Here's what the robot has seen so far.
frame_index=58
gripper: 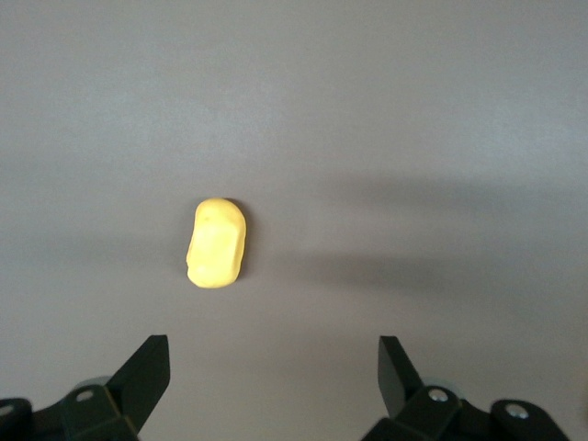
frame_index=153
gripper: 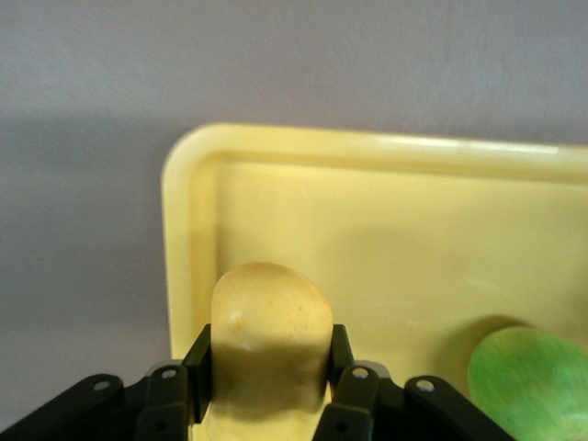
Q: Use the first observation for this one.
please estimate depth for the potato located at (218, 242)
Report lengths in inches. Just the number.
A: 13.4
